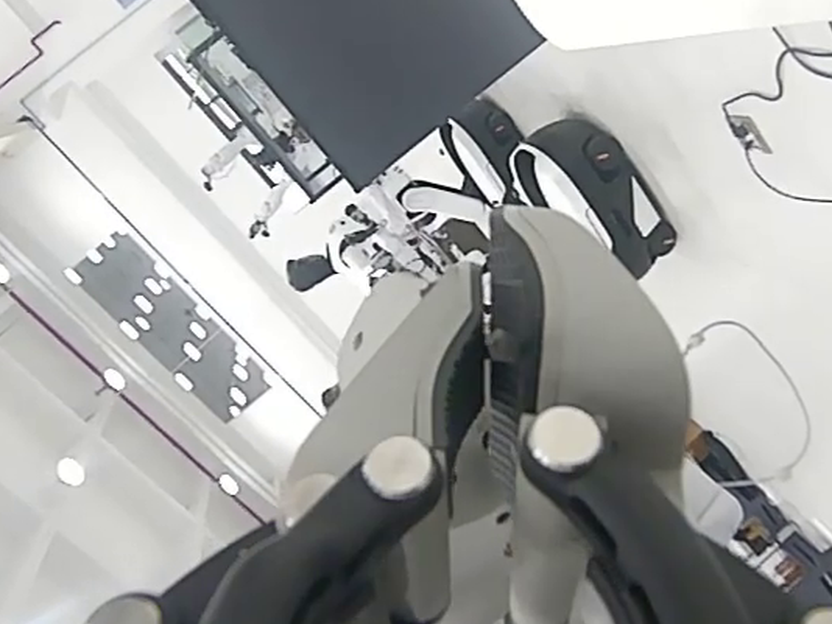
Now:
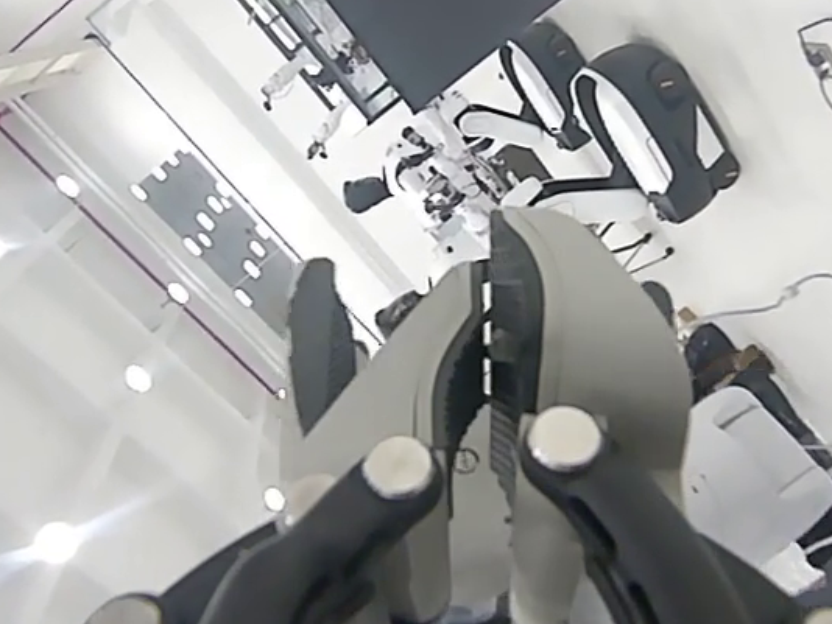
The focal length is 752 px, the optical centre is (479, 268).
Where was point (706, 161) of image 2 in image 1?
[644, 229]
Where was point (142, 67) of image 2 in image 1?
[78, 150]
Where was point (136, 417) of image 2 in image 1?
[68, 514]
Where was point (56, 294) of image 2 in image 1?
out of view
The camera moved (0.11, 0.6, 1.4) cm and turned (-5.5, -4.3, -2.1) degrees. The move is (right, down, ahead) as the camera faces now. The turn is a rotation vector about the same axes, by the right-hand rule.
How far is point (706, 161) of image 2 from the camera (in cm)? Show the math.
Match in image 1: (644, 229)
Lens distortion: small
Corrected for the turn = (644, 229) rotated by (5.5, 4.3, 2.1) degrees = (709, 162)
Parallax in x = 709 - 706 = 3 px, too small to triangulate
Depth ≈ 289.6 cm
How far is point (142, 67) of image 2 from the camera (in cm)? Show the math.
Match in image 1: (78, 150)
Lens distortion: too large to triangulate
Depth ≈ 609.9 cm
